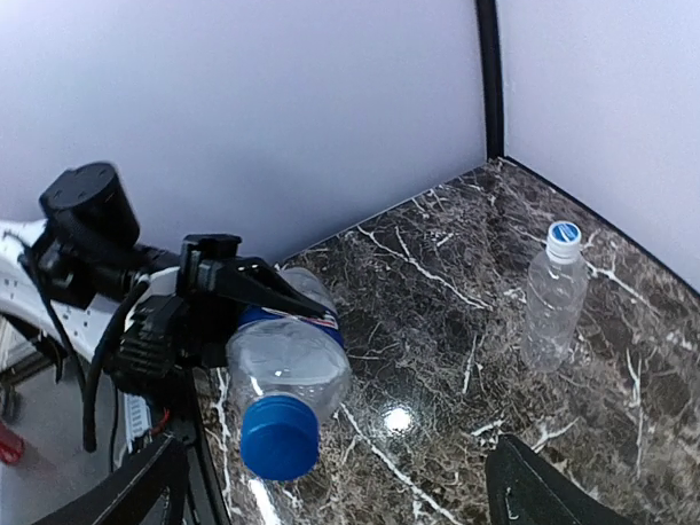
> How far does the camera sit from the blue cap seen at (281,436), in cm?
13.2
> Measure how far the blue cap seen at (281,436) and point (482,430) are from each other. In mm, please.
349
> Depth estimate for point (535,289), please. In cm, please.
35.1
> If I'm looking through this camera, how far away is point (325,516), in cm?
37.0
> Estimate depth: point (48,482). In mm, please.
429
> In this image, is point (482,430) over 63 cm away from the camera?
No
